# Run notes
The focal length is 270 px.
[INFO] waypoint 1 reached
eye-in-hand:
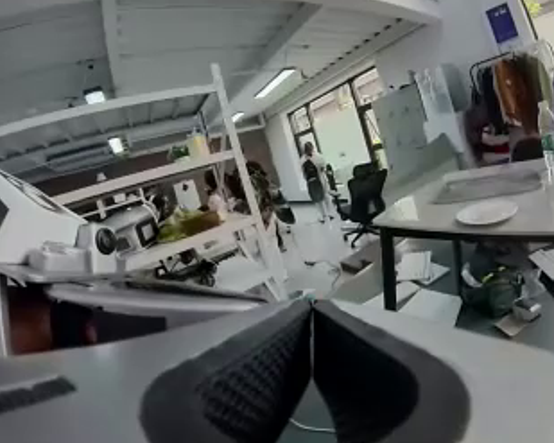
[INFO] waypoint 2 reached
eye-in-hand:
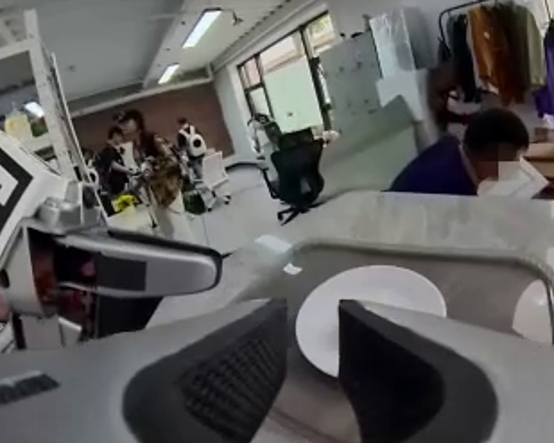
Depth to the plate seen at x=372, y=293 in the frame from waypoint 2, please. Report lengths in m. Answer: About 0.31 m from the camera.
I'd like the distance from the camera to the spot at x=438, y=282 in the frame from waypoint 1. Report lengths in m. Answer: Estimated at 1.53 m.
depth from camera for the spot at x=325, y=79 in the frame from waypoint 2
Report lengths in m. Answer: The spot at x=325, y=79 in the frame from waypoint 2 sits about 3.17 m away.
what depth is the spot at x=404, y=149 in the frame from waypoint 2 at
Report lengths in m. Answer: I'd estimate 2.41 m.
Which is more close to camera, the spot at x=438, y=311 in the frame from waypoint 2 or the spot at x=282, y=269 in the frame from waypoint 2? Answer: I'd say the spot at x=438, y=311 in the frame from waypoint 2.
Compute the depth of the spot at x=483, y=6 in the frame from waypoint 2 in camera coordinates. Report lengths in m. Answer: It's roughly 1.43 m from the lens.
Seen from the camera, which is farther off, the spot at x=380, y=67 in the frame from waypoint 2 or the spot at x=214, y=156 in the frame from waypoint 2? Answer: The more distant is the spot at x=214, y=156 in the frame from waypoint 2.
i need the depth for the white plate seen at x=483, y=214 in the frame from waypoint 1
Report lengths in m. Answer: It's about 0.56 m away.
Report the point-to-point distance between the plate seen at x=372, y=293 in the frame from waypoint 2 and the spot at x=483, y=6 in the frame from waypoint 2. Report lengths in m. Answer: Looks like 2.73 m.
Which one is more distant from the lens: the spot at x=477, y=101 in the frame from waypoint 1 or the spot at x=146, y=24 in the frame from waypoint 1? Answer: I'd go with the spot at x=477, y=101 in the frame from waypoint 1.
